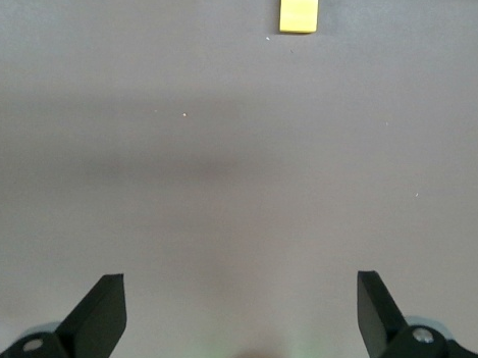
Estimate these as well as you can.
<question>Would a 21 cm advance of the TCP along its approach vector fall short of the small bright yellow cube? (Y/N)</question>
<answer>Y</answer>
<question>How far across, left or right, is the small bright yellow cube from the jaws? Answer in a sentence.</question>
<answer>Centering the tool tip on the small bright yellow cube calls for a sideways translation of 5.8 cm to the right.</answer>
